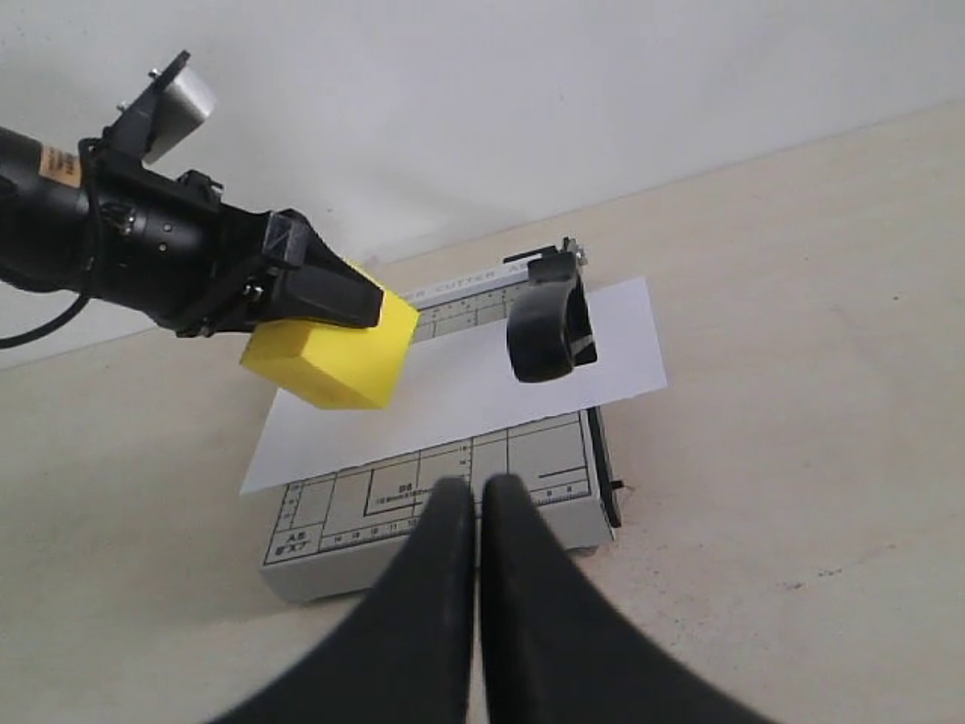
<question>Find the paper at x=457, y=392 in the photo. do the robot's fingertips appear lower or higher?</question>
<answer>lower</answer>
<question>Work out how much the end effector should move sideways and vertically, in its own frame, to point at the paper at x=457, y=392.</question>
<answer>left 1.0 centimetres, down 11.6 centimetres</answer>
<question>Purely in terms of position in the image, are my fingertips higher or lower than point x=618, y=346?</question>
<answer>lower</answer>
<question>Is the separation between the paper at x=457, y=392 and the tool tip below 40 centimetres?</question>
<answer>yes</answer>
